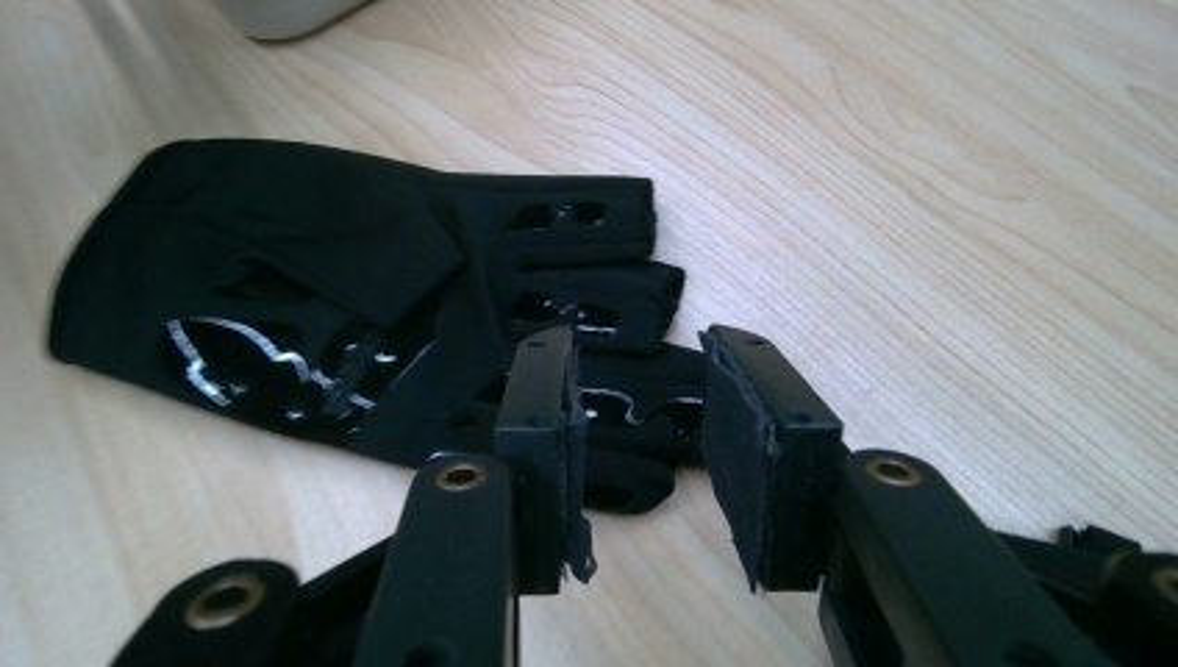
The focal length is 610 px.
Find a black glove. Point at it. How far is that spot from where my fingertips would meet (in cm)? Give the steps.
Where the fingertips would meet: pixel (635, 368), depth ≈ 11.2 cm
Black glove: pixel (309, 284), depth ≈ 18.0 cm
Ahead = object depth − fingertip depth = 18.0 − 11.2 = 6.8 cm
Right of the fingertips ≈ -9.2 cm
Down from the fingertips ≈ -2.1 cm
Distance = √(ahead² + right² + down²) = √(6.8² + (-9.2)² + (-2.1)²) = 11.6 cm
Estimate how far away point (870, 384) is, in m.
0.165
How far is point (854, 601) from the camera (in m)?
0.068
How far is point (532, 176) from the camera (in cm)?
19.4
